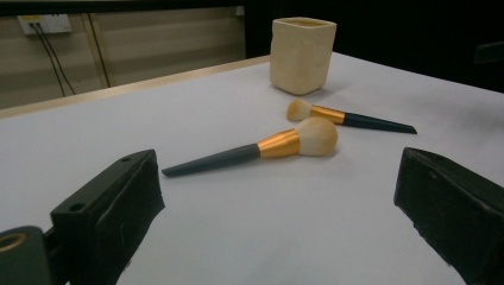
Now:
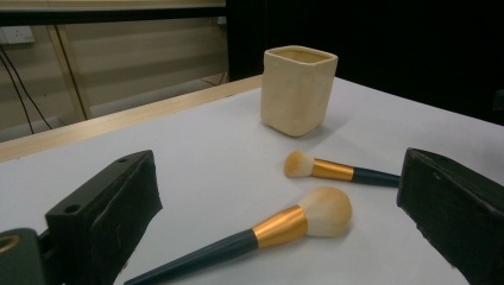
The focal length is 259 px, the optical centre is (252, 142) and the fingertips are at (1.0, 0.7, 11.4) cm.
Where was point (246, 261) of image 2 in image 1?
[249, 167]
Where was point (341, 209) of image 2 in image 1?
[327, 131]
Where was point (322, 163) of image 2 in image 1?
[318, 109]
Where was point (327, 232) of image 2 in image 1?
[315, 149]
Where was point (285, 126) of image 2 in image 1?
[290, 85]
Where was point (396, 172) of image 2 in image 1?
[385, 121]
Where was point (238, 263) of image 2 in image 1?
[243, 168]
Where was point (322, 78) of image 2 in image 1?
[322, 41]
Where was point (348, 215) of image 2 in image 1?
[334, 138]
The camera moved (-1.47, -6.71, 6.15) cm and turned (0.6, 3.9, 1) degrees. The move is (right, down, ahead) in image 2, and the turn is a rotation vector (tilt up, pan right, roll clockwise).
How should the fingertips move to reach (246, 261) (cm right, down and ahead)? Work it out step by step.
Match in image 1: (249, 167)
Lens distortion: small
Corrected for the turn = (249, 167) rotated by (-0.6, -3.9, -1) degrees = (232, 170)
Disparity in y = 170 - 261 = -91 px
Pixels from centre = 170 - 142 = 28 px
Depth = (focal length × move down - pixels from centre × move ahead) / disparity = (259 × (-6.71) - 28 × 6.15) / (-91) = (-1737.89 - 172.2) / (-91) = -1910.09 / (-91) = 21.0 cm
Right of the camera = (x - centre x) × depth / focal length = (246 - 252) × 21.0 / 259 = -0.5 cm
Down from the camera = (y - centre y) × depth / focal length = (261 - 142) × 21.0 / 259 = 9.6 cm
From the fingertips = (right, down, depth) - fingertips = (-0.5, 9.6, 21.0) - (1.0, 0.7, 11.4) = (-1.5, 8.9, 9.6) cm
If I closed now, would that point be between the fingertips? no
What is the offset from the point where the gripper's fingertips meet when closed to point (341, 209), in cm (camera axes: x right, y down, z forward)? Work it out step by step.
Match in image 1: (327, 131)
Lens distortion: small
Corrected for the turn = (327, 131) rotated by (-0.6, -3.9, -1) degrees = (308, 133)
Disparity in y = 133 - 209 = -76 px
Pixels from centre = 133 - 142 = -9 px
Depth = (focal length × move down - pixels from centre × move ahead) / disparity = (259 × (-6.71) - (-9) × 6.15) / (-76) = (-1737.89 - (-55.35)) / (-76) = -1682.54 / (-76) = 22.1 cm
Right of the camera = (x - centre x) × depth / focal length = (341 - 252) × 22.1 / 259 = 7.6 cm
Down from the camera = (y - centre y) × depth / focal length = (209 - 142) × 22.1 / 259 = 5.7 cm
From the fingertips = (right, down, depth) - fingertips = (7.6, 5.7, 22.1) - (1.0, 0.7, 11.4) = (6.6, 5.0, 10.7) cm
If I closed now, would that point be between the fingertips? no
